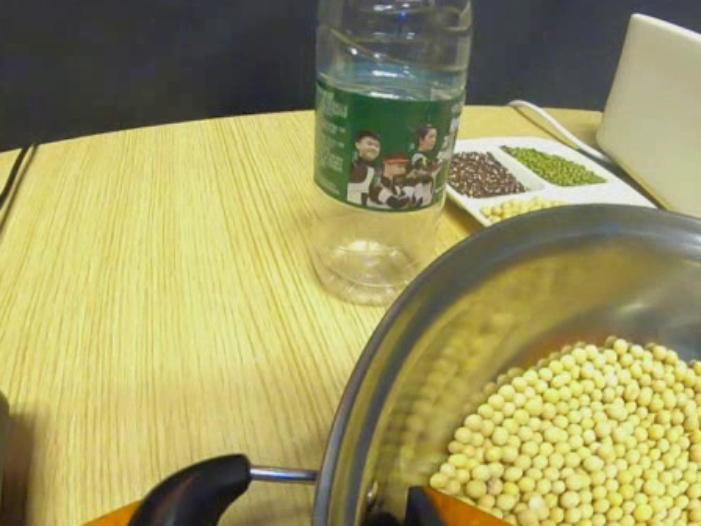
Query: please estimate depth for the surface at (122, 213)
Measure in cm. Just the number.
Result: 30.3
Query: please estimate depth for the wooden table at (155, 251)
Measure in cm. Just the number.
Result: 27.1
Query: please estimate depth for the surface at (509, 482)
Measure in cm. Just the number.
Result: 15.9
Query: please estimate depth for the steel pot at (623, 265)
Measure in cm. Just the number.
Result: 18.8
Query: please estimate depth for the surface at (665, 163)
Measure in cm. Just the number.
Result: 35.7
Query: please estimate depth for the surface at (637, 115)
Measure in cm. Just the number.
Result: 38.2
